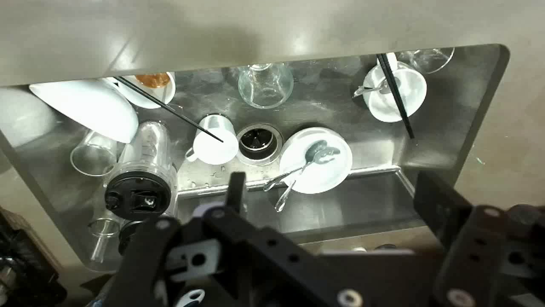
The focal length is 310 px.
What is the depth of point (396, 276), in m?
0.087
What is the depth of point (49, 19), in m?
0.338
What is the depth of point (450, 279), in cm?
7.5
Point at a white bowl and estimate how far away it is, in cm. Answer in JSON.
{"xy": [87, 99], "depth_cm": 45.6}
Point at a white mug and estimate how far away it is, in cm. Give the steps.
Location: (213, 152)
Edges: (206, 163), (227, 118)
Size in pixels = sqrt((227 - 206)**2 + (163 - 118)**2) = 50 px
True size ~ 10.0 cm
Distance = focal length * true size / size in pixels = 310 * 10.0 / 50 = 62.0 cm
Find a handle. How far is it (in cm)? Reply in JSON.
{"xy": [192, 157], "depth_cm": 63.4}
